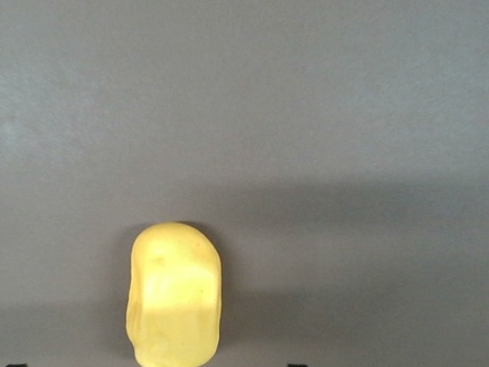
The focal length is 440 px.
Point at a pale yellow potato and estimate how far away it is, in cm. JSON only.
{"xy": [176, 269], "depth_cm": 23.2}
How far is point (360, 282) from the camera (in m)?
0.28
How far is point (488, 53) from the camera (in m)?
0.26
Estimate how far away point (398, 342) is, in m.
0.28
